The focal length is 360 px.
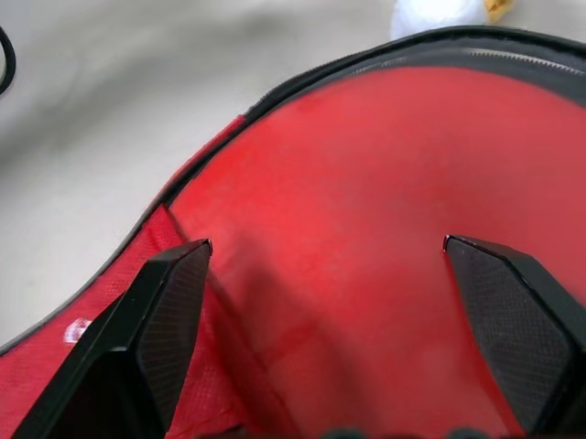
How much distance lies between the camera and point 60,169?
0.22 meters

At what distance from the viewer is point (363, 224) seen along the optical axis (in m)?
0.12

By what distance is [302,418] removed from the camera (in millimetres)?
93

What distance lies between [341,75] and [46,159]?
7.49 inches

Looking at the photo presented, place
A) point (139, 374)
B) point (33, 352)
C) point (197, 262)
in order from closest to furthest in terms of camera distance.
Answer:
1. point (139, 374)
2. point (197, 262)
3. point (33, 352)

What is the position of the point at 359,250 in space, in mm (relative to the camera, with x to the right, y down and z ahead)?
(22, 10, 112)

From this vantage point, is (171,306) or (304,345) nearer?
(171,306)

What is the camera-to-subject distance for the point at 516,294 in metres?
0.07

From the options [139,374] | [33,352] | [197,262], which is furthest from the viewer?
[33,352]

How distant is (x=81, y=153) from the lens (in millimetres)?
220

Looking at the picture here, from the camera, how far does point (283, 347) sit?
0.337ft

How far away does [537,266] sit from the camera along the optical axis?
2.86 inches

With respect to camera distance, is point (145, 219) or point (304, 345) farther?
point (145, 219)

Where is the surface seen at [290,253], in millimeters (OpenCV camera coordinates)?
(1, 11, 117)

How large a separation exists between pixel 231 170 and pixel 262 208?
24mm

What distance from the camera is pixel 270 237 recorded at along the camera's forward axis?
121 mm

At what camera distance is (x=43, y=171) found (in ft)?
0.72

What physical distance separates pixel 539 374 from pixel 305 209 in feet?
0.25

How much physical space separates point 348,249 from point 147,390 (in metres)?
0.07

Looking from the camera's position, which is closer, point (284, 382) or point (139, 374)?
point (139, 374)

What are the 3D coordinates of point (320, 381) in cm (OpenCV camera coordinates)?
(0.9, 4.4, 9.6)

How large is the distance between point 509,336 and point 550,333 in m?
0.01

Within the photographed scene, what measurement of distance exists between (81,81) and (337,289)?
0.25 metres
